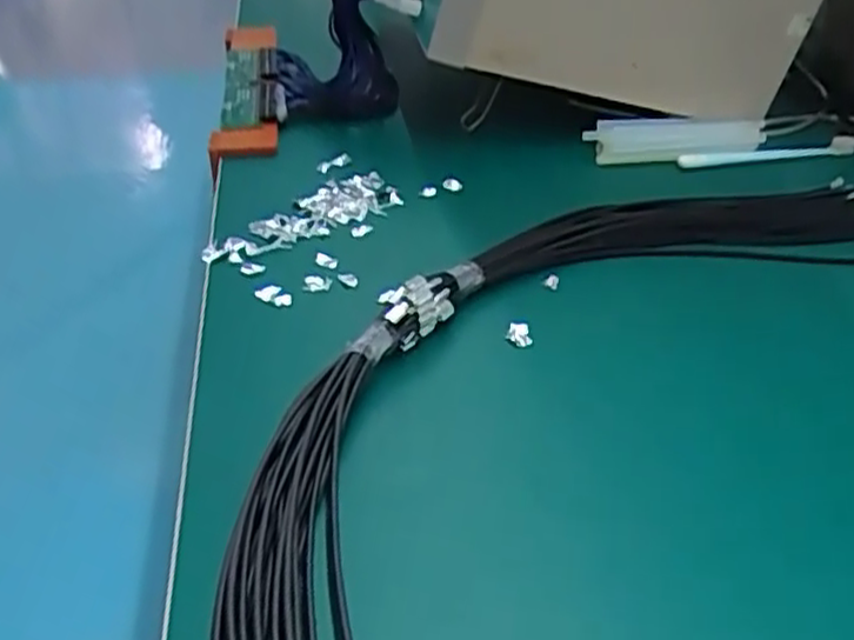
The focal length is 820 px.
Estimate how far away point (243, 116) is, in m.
0.849
